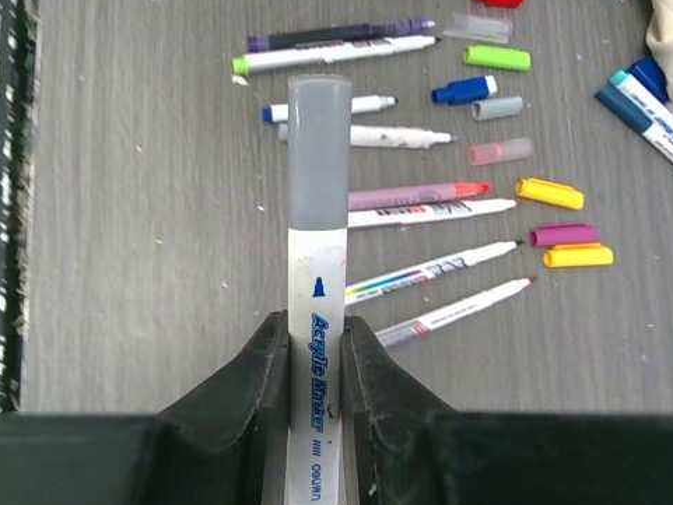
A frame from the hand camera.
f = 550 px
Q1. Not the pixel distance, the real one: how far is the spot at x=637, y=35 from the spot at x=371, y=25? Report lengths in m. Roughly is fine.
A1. approximately 0.19 m

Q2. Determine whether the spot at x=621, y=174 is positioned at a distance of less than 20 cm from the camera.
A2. no

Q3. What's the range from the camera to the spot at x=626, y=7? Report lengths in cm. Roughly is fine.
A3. approximately 39 cm

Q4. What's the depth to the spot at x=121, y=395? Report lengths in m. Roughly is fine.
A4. approximately 0.29 m

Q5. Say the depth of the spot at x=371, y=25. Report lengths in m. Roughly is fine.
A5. approximately 0.34 m

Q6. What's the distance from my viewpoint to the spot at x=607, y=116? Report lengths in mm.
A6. approximately 374 mm

